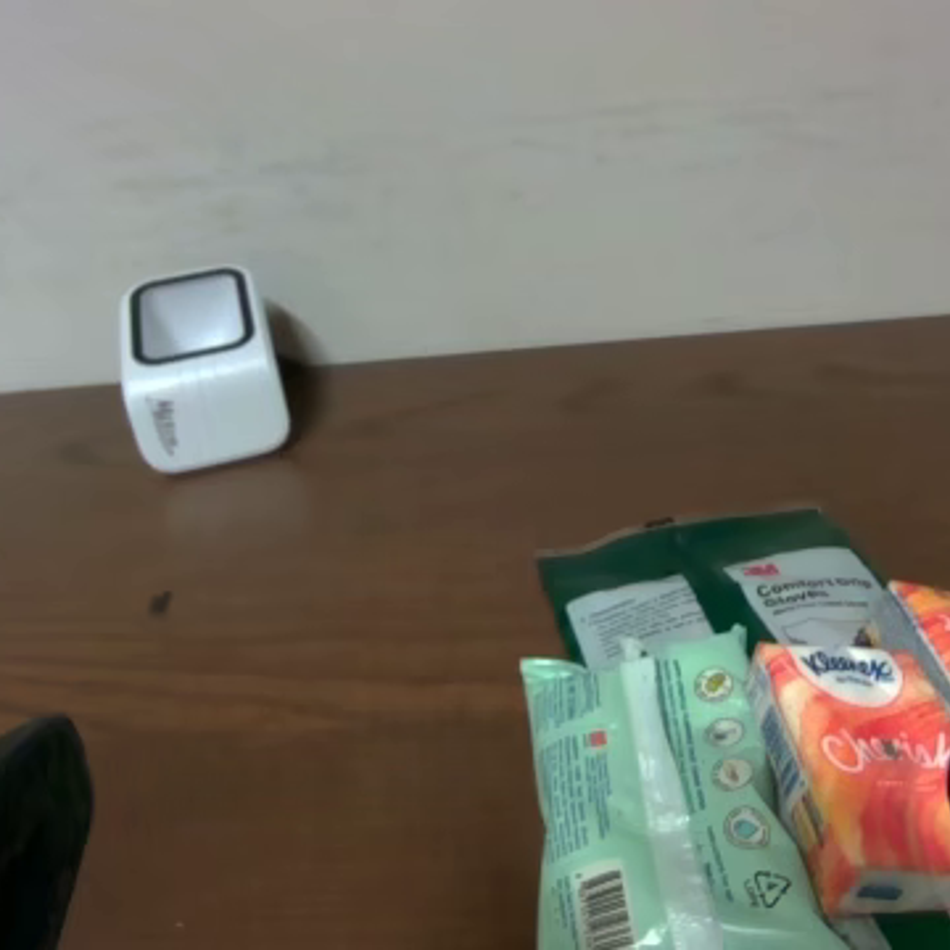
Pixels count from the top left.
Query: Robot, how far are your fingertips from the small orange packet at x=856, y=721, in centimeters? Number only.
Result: 18.6
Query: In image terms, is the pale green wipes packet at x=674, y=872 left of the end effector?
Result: no
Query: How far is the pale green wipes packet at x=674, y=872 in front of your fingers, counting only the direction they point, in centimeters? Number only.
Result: 9.5
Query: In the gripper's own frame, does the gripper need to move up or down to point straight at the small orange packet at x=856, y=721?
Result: down
